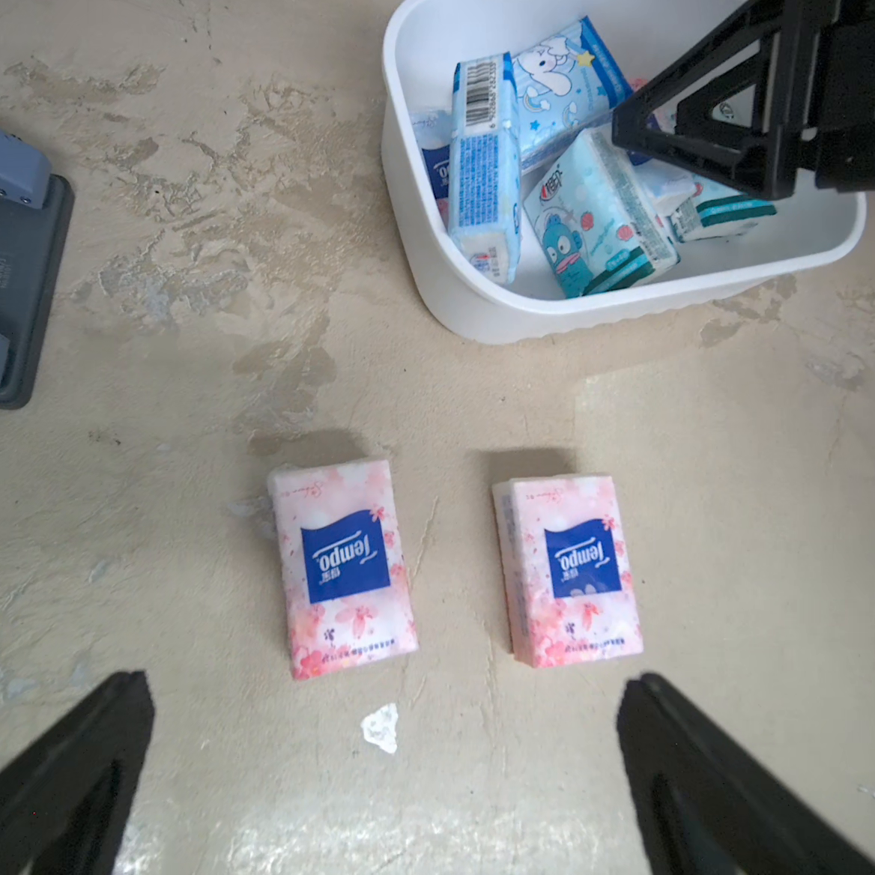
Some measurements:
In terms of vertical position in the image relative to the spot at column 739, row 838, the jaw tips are further up.
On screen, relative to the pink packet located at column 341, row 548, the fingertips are lower.
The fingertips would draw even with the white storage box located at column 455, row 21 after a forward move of 10 inches.
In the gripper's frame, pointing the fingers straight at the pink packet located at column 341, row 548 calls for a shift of 1 inch to the left and 2 inches down.
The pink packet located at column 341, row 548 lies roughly 4 inches from the fingertips.
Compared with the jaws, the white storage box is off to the right.
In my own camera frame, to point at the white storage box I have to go up.
